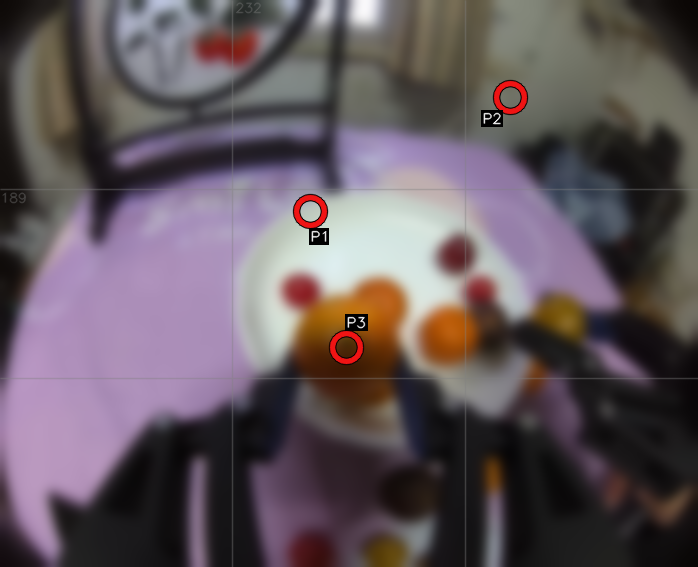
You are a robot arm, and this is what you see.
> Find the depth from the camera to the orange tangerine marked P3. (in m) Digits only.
0.093
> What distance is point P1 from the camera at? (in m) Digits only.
0.260
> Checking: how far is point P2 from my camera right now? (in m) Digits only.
0.771
